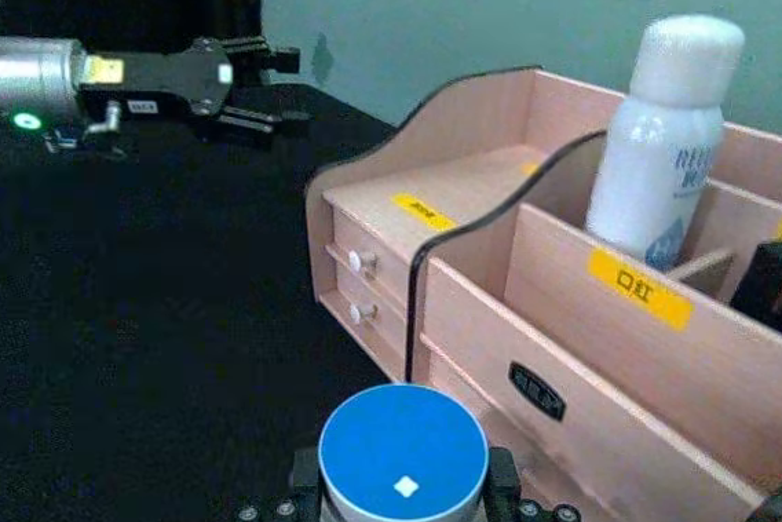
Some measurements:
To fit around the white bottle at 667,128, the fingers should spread 4 cm.
